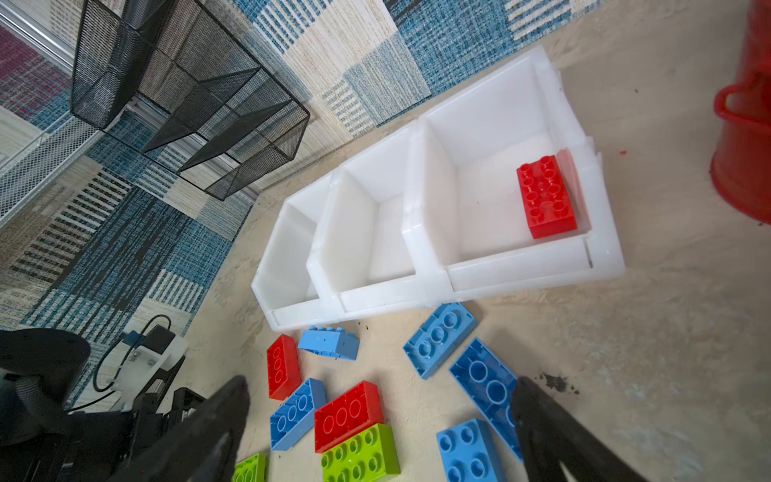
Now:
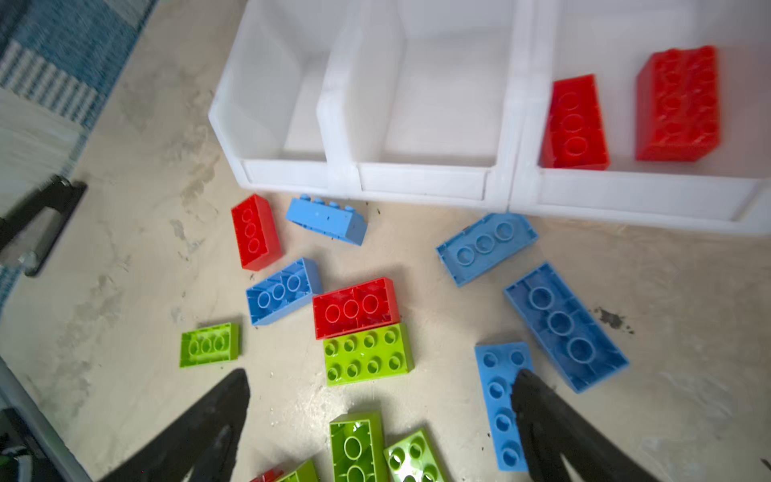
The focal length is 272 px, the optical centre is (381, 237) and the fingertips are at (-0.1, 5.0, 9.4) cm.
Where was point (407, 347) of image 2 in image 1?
[390, 449]
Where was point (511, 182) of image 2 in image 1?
[430, 281]
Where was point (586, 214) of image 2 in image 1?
[490, 291]
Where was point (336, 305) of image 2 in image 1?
[331, 415]
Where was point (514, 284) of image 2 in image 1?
[455, 364]
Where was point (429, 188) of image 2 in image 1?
[386, 299]
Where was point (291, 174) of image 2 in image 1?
[302, 312]
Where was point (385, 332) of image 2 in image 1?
[365, 434]
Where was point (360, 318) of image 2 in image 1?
[348, 423]
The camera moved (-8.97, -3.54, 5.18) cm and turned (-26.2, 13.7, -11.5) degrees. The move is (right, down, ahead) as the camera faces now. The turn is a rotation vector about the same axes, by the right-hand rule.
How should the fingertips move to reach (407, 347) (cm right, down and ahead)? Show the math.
In image 1: (390, 449)
Lens distortion: small
Without the rotation = (390, 449) rotated by (26.2, -13.7, 11.5) degrees = (304, 290)
Shift in x = 304 - 407 = -103 px
Pixels from centre = 304 - 381 = -77 px
Depth = (focal length * move right - pixels from centre * move ahead) / shift = (272 * (-8.97) - (-77) * 5.18) / (-103) = (-2439.84 - (-398.86)) / (-103) = -2040.98 / (-103) = 19.8 cm
Right of the camera ~ 1.9 cm
Down from the camera ~ 7.5 cm
Offset = (right, down, depth) - fingertips = (1.9, 7.5, 19.8) - (-0.1, 5.0, 9.4) = (2.0, 2.5, 10.4) cm
Would the fingertips close on that exact spot? no
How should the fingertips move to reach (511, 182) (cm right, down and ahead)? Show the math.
In image 1: (430, 281)
Lens distortion: small
Without the rotation = (430, 281) rotated by (26.2, -13.7, 11.5) degrees = (367, 157)
Shift in x = 367 - 511 = -144 px
Pixels from centre = 367 - 381 = -14 px
Depth = (focal length * move right - pixels from centre * move ahead) / shift = (272 * (-8.97) - (-14) * 5.18) / (-144) = (-2439.84 - (-72.52)) / (-144) = -2367.32 / (-144) = 16.4 cm
Right of the camera = (x - centre x) * depth / focal length = (511 - 381) * 16.4 / 272 = 7.8 cm
Down from the camera = (y - centre y) * depth / focal length = (182 - 237) * 16.4 / 272 = -3.3 cm
Offset = (right, down, depth) - fingertips = (7.8, -3.3, 16.4) - (-0.1, 5.0, 9.4) = (7.9, -8.3, 7.0) cm
Would the fingertips close on that exact spot? no
